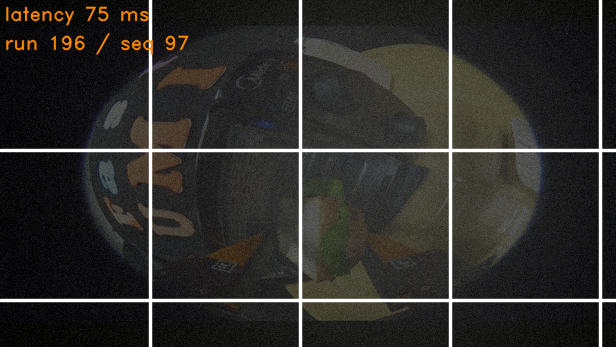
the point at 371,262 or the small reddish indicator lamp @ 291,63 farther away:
point at 371,262
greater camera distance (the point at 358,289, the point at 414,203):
point at 358,289
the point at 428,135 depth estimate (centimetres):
13.5
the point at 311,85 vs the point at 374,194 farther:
point at 374,194
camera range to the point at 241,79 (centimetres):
6.3
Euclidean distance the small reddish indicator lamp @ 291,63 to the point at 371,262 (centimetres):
16.0
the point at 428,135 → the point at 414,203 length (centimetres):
9.0
